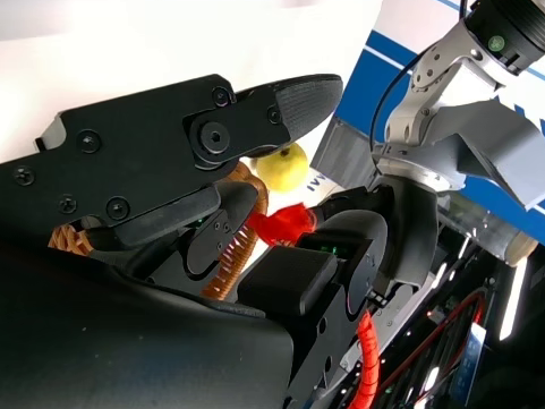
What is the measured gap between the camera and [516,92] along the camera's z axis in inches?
39.45

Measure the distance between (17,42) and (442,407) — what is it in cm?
488.4

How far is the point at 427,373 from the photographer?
15.234ft

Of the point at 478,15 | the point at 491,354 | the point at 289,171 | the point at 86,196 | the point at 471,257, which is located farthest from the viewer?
the point at 471,257

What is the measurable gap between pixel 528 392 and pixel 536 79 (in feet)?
10.990

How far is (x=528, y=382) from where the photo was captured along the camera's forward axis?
3494mm

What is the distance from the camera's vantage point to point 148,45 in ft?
0.920

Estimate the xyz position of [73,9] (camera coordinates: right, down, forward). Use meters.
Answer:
(-0.097, -0.095, 0.221)

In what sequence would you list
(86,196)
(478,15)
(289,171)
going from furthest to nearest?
(289,171) > (478,15) > (86,196)

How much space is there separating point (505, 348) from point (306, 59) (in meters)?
4.401

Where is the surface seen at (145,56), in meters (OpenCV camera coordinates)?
(-0.079, -0.093, 0.283)

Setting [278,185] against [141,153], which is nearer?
[141,153]

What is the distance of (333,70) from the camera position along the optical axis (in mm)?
607

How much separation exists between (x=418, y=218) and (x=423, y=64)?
0.420 feet

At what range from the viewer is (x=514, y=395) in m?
3.511

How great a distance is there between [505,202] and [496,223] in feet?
1.351

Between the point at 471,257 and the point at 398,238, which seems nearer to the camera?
the point at 398,238

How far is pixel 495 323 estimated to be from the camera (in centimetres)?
435.7

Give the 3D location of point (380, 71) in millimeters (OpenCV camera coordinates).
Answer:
(296, -364, 1213)

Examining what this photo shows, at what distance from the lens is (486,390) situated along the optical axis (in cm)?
387.6

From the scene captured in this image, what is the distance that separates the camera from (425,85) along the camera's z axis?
0.350 metres

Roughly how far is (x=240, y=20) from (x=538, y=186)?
24.4 centimetres

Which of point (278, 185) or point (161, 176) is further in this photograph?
point (278, 185)
